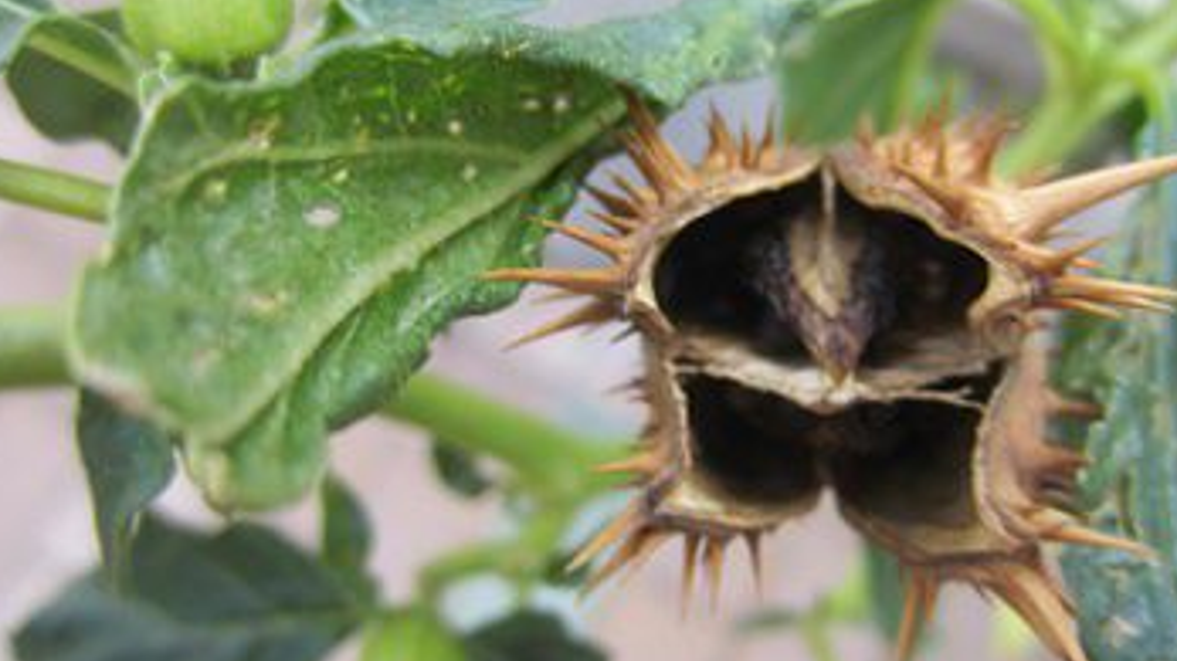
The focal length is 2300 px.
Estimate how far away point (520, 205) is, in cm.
17.0
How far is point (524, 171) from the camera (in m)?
0.170
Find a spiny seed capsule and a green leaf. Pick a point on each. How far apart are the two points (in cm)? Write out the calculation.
Spiny seed capsule: pixel (853, 357), depth ≈ 16.1 cm
Green leaf: pixel (378, 215), depth ≈ 16.3 cm
Gap in the image plane ≈ 3.5 cm
Depth gap = 16.3 - 16.1 = 0.2 cm
Total distance = √(gap in the image plane² + depth gap²) = √(3.5² + 0.2²) = 3.5 cm
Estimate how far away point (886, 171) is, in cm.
16.0
